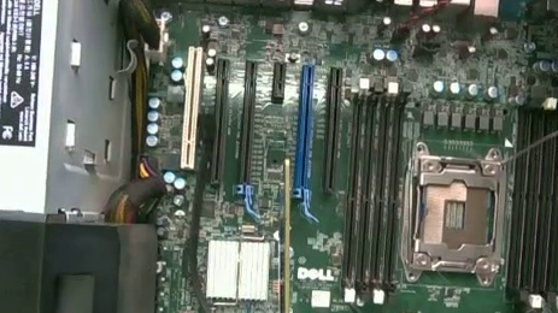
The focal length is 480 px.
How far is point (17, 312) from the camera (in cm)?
19.8
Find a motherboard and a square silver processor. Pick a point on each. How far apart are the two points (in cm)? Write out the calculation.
Motherboard: at (401, 116), depth ≈ 35.0 cm
Square silver processor: at (454, 198), depth ≈ 35.1 cm
Gap in the image plane ≈ 7.2 cm
Depth gap = 35.1 − 35.0 = 0.1 cm
Straight-line distance = √(gap in the image plane² + depth gap²) = √(7.2² + 0.1²) = 7.2 cm
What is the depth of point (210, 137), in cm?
32.9
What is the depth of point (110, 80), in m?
0.286
